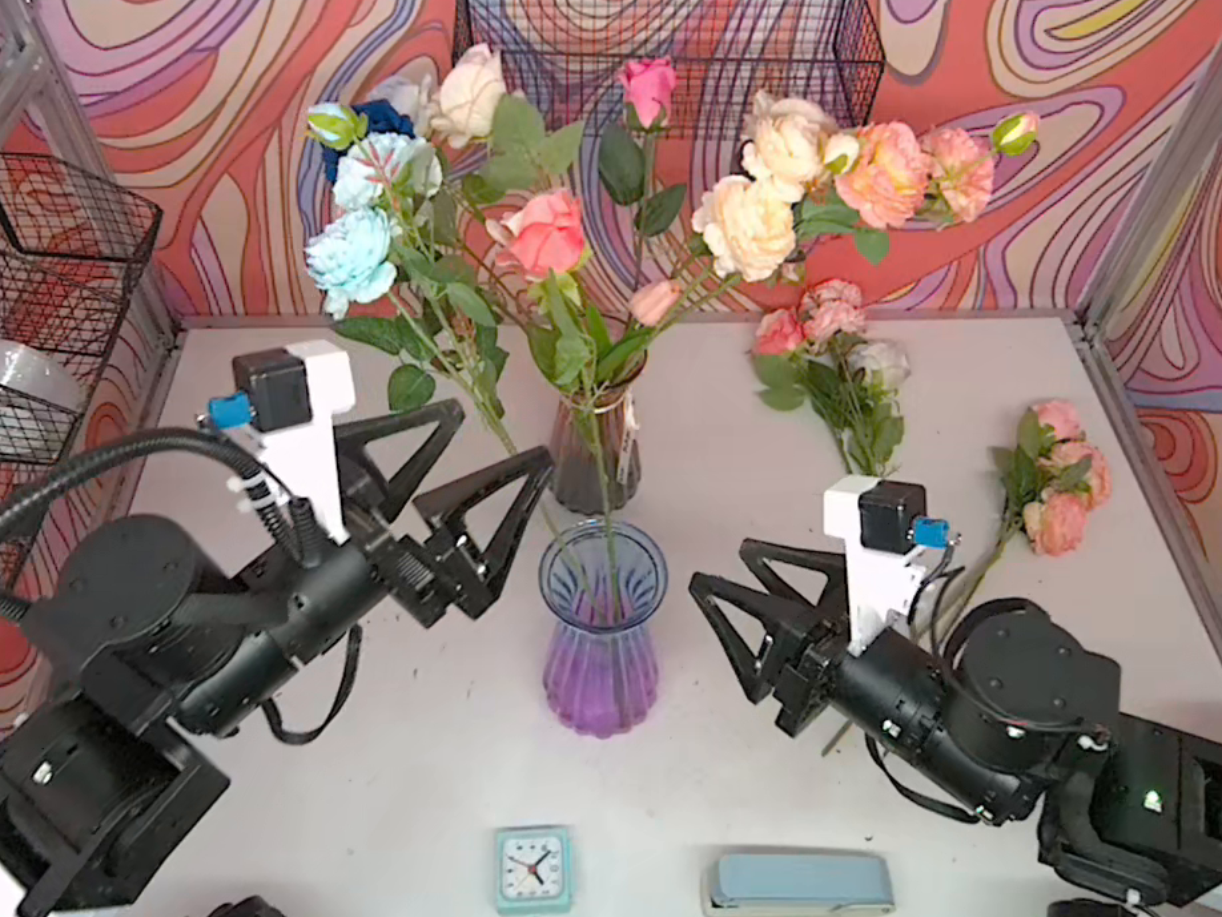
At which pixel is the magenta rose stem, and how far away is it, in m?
(650, 85), 0.784 m
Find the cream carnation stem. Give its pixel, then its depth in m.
(744, 221), 0.716 m
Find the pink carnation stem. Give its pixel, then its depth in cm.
(892, 175), 70.6 cm
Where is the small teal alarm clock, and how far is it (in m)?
(533, 863), 0.801 m
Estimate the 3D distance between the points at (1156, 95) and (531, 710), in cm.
93.2
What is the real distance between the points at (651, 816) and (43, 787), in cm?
55.0
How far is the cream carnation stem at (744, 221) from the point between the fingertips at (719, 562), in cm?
25.8
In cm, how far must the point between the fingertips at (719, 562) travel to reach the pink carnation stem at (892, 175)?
31.4
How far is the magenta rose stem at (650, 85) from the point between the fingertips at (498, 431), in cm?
38.6
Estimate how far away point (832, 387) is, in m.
1.148
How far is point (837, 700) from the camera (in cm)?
54.7
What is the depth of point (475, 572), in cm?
46.7
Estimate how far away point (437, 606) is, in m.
0.476
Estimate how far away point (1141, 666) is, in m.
0.453
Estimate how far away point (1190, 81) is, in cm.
104.9
